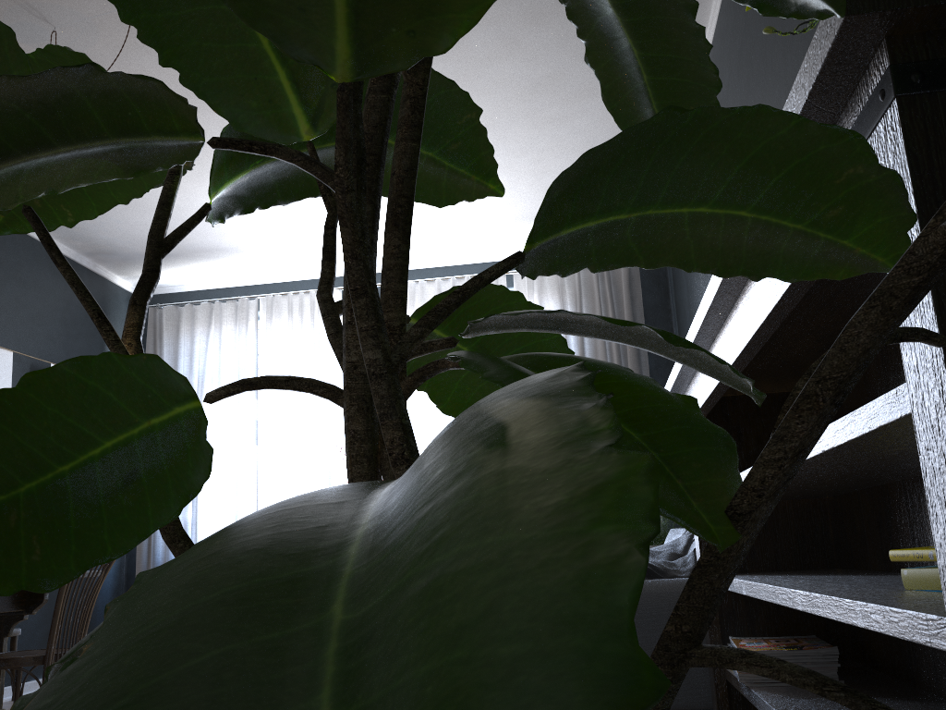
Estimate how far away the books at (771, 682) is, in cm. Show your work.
Edges: (735, 678), (837, 679)
Real size: about 25.3 cm
Size in pixels = sqrt((837 - 735)^2 + (679 - 678)^2) = 102 px
Focal length: about 820 px
Distance from the camera = focal length * real size / size in pixels = 820 * 25.3 / 102 = 203.4 cm
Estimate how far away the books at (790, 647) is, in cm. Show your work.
Edges: (731, 646), (837, 647)
Real size: about 26.3 cm
Size in pixels = sqrt((837 - 731)^2 + (647 - 646)^2) = 106 px
Distance from the camera = focal length * real size / size in pixels = 820 * 26.3 / 106 = 203.5 cm
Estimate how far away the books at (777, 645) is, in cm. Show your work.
Edges: (731, 645), (836, 647)
Real size: about 26.2 cm
Size in pixels = sqrt((836 - 731)^2 + (647 - 645)^2) = 105 px
Distance from the camera = focal length * real size / size in pixels = 820 * 26.2 / 105 = 204.6 cm
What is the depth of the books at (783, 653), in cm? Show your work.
Edges: (732, 647), (838, 649)
Real size: about 26.3 cm
Size in pixels = sqrt((838 - 732)^2 + (649 - 647)^2) = 106 px
Distance from the camera = focal length * real size / size in pixels = 820 * 26.3 / 106 = 203.5 cm
